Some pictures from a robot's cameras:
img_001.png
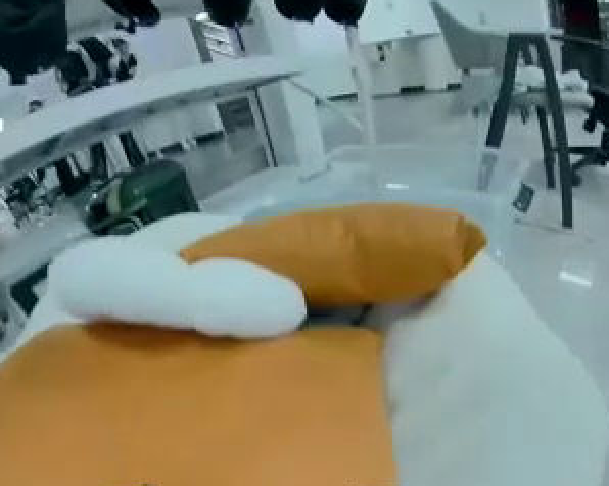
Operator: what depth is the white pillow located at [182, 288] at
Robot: 10.8 inches.
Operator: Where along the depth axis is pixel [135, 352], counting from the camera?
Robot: 11.0 inches.
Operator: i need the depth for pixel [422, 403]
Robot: 10.5 inches.
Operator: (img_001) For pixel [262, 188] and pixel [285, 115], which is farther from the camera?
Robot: Pixel [285, 115].
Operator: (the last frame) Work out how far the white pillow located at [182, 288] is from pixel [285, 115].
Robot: 56.6 inches.
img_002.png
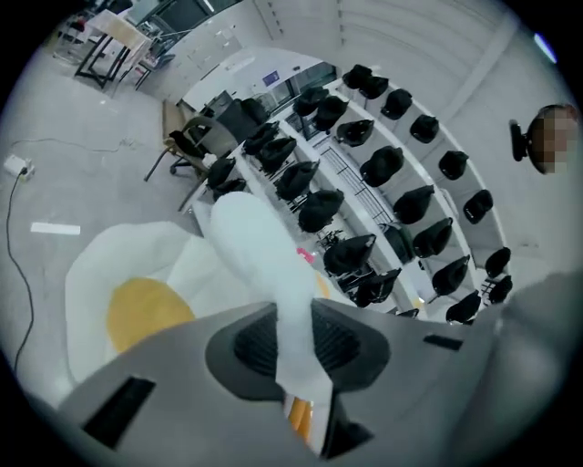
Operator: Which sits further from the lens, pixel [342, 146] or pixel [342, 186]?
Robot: Pixel [342, 146].
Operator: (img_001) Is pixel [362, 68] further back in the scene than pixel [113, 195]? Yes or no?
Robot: Yes.
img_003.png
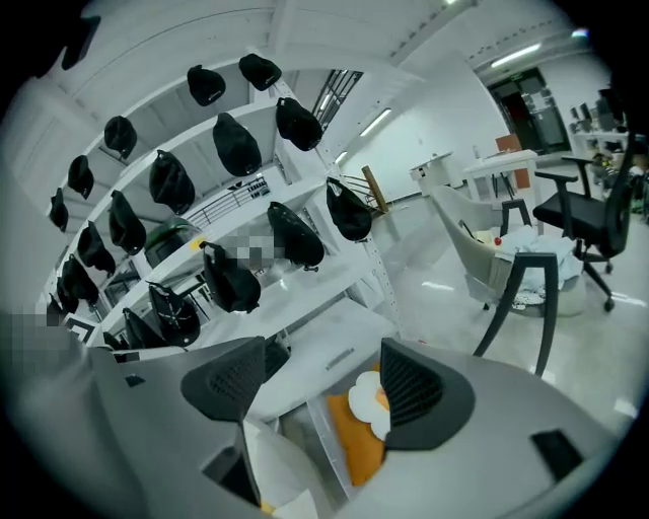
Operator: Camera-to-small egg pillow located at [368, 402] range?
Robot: 20.1 inches.
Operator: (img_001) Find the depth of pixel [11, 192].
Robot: 132.7 inches.
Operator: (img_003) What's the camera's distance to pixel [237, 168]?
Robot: 17.2 inches.
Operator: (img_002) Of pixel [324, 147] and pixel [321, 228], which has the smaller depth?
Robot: Pixel [321, 228].
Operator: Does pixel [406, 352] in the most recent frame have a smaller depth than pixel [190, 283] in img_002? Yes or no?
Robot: Yes.
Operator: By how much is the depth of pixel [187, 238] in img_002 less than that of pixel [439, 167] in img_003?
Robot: 74.9 inches.
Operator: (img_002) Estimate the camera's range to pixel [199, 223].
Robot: 34.5 inches.
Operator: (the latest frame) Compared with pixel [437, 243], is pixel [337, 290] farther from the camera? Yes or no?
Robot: No.
